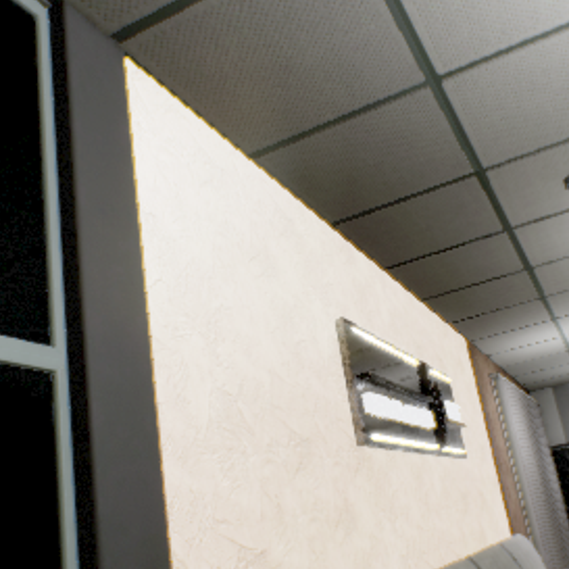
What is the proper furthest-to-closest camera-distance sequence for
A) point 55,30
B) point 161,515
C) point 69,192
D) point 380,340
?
point 380,340 → point 55,30 → point 69,192 → point 161,515

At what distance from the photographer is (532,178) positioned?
4.07m

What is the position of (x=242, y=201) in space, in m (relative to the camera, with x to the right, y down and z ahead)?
(-0.18, -0.39, 3.29)

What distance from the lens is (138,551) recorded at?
1.88 metres

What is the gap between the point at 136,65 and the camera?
2781 mm

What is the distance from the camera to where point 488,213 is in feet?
14.6

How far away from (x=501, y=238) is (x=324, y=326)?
6.24 feet

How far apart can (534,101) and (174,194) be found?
1.87 metres

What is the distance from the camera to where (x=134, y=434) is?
6.65 feet

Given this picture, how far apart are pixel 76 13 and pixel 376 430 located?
8.50 feet

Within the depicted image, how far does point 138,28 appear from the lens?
2.60 meters

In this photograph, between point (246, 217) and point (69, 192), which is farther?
point (246, 217)

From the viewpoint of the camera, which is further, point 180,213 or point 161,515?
point 180,213

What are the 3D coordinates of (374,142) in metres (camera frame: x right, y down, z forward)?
(0.48, -0.72, 3.48)

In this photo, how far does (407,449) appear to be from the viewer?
14.0 ft

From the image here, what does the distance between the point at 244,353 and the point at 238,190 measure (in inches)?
33.9

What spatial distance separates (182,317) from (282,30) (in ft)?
3.87

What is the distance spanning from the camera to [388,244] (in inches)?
186

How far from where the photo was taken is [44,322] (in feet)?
6.58

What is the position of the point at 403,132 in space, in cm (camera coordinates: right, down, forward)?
(62, -76, 343)

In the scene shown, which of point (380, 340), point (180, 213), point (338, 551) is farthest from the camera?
point (380, 340)

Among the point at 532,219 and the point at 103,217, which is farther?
the point at 532,219

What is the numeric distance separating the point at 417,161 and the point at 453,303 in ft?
9.09
